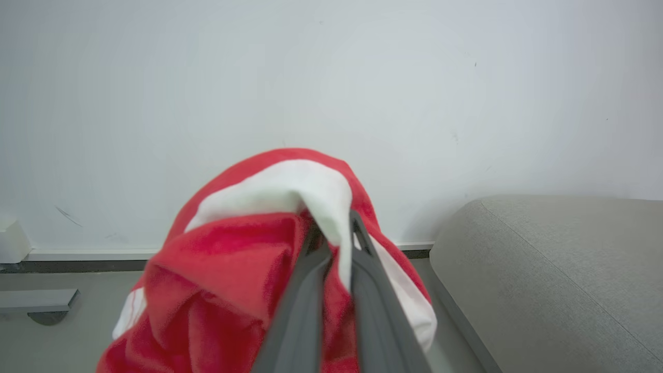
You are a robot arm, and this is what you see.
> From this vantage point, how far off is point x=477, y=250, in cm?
54.7 cm
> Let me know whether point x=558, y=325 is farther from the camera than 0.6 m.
No
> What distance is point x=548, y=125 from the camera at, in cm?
69.2 cm
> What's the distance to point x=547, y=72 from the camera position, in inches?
23.7 in
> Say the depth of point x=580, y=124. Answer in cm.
71.3 cm
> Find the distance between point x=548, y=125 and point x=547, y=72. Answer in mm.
161 mm
